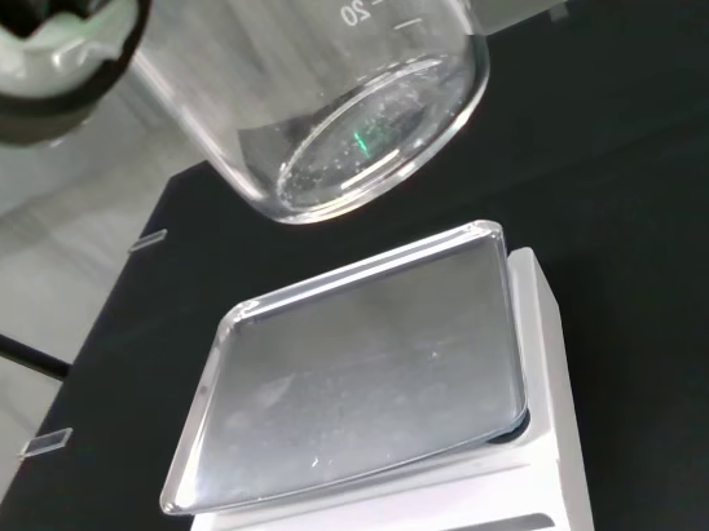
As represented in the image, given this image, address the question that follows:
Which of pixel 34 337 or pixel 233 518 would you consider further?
pixel 34 337

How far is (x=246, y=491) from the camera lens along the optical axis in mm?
377

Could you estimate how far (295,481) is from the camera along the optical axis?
36.9cm

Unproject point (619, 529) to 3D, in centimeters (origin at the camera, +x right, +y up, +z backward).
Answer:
(11.7, -11.7, -35.4)

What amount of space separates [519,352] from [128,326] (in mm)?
457

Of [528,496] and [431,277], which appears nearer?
[528,496]

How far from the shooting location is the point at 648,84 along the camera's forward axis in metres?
0.632

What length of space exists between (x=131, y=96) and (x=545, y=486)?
101.0cm

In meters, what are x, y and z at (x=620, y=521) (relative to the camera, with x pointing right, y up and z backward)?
(0.118, -0.115, -0.357)

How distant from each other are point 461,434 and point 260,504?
110mm

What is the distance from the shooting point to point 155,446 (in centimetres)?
56.3

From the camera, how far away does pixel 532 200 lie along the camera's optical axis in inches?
22.89

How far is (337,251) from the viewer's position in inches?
25.88

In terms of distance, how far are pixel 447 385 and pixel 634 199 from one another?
9.25 inches

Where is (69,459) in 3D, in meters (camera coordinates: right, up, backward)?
(-0.216, -0.147, -0.601)

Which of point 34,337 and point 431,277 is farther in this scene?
point 34,337

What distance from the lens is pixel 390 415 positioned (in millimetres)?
373

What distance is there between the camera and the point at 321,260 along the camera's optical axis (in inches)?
25.89

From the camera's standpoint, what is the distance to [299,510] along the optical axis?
37.3 cm

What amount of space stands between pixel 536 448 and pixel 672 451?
8.0 cm

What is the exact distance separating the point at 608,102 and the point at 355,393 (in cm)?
37.2

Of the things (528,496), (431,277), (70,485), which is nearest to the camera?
(528,496)

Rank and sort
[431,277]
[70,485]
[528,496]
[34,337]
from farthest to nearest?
[34,337] > [70,485] > [431,277] > [528,496]
